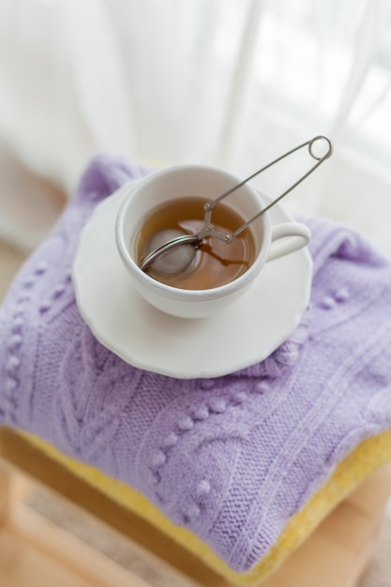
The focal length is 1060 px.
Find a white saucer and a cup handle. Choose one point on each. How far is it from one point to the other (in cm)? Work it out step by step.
White saucer: at (185, 335), depth ≈ 64.4 cm
Cup handle: at (288, 238), depth ≈ 64.7 cm
Gap across the image ≈ 8.6 cm
Depth gap = 64.7 - 64.4 = 0.3 cm
Total distance = √(gap across the image² + depth gap²) = √(8.6² + 0.3²) = 8.6 cm
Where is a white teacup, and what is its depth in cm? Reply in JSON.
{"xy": [203, 189], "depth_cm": 64.9}
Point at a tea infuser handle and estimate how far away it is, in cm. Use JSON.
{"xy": [237, 232], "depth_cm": 62.5}
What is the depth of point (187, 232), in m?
0.64
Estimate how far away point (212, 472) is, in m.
0.64
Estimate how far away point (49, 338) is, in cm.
67.1
